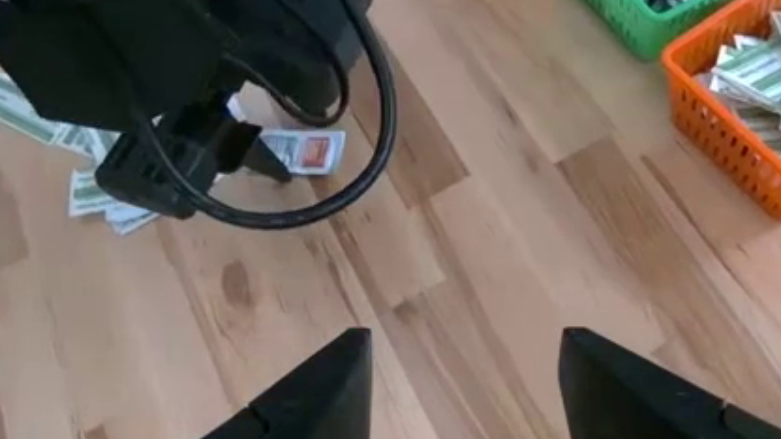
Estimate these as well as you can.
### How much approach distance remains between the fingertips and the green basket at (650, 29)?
254 mm

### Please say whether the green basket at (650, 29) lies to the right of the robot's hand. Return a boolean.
True

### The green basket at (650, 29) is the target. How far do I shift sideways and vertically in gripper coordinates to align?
Right 116 mm; up 51 mm

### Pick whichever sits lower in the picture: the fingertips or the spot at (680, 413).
The spot at (680, 413)

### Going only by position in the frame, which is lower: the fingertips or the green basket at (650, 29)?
The fingertips

